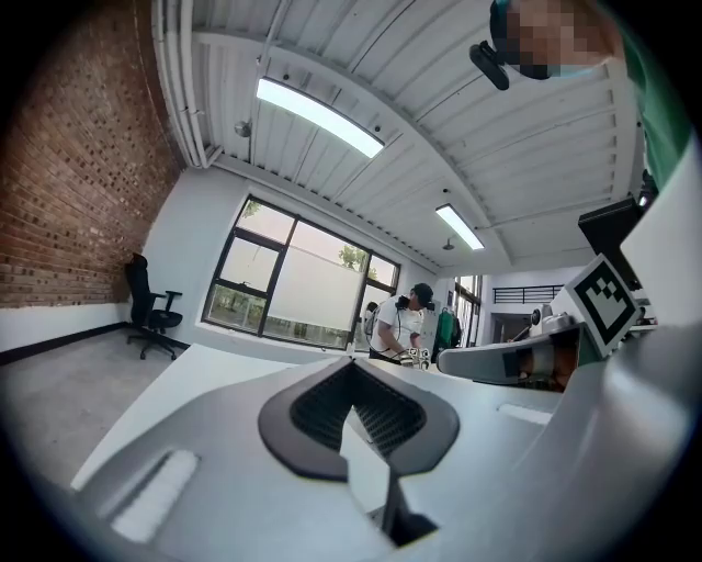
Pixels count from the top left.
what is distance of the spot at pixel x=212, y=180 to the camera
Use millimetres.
1944 millimetres
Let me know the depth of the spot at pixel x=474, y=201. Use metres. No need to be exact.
1.65 metres
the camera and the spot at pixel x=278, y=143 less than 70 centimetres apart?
no
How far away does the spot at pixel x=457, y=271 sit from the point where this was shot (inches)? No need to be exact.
155 inches
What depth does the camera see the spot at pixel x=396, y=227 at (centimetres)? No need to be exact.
316 centimetres
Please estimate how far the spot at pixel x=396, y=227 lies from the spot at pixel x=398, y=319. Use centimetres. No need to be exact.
228 centimetres
